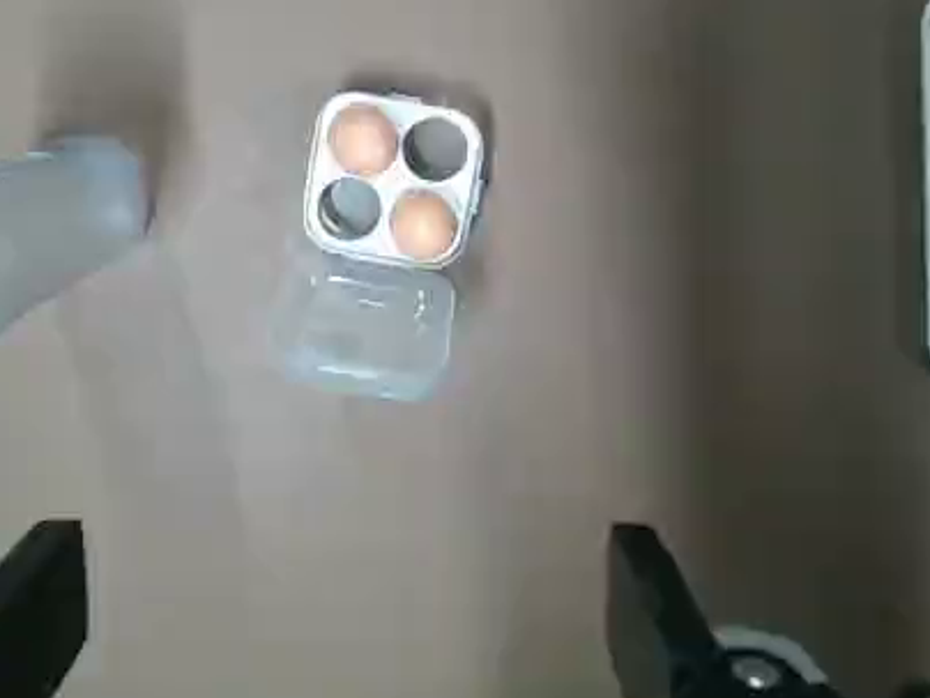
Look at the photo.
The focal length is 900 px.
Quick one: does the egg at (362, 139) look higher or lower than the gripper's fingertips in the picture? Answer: higher
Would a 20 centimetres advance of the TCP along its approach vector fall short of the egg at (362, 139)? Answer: yes
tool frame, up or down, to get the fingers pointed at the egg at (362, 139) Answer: up
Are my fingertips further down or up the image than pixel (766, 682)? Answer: up
